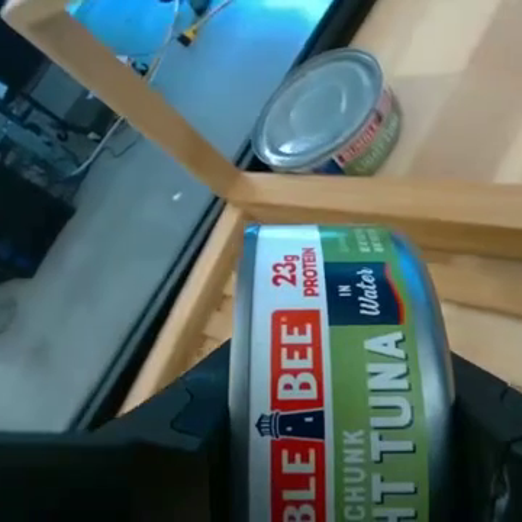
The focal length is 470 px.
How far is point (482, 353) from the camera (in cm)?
17.9
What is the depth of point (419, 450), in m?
0.068
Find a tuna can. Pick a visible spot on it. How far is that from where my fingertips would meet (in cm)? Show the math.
Where the fingertips would meet: pixel (325, 347), depth ~ 11.0 cm
Tuna can: pixel (344, 384), depth ~ 7.0 cm
Forward = object depth - fingertip depth = 7.0 - 11.0 = -4.0 cm
Right of the fingertips ~ -0.1 cm
Down from the fingertips ~ -0.1 cm
Total distance = sqrt(forward**2 + right**2 + down**2) = sqrt((-4.0)**2 + (-0.1)**2 + (-0.1)**2) = 4.0 cm
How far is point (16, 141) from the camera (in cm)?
238.6
